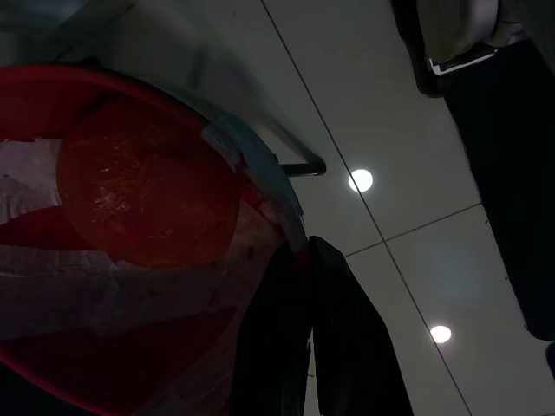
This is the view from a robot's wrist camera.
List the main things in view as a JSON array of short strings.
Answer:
["red round container", "shiny reddish-orange object", "pale crumpled liner", "black gripper fingers", "tiled floor", "dark leg or bar"]
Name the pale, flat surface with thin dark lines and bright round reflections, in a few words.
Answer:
A tiled floor
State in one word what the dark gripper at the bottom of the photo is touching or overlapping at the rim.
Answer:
Container
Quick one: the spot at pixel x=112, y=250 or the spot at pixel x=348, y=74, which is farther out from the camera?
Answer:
The spot at pixel x=348, y=74
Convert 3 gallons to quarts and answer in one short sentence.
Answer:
Three gallons is 12 quarts.
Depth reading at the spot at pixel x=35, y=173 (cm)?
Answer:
16.5 cm
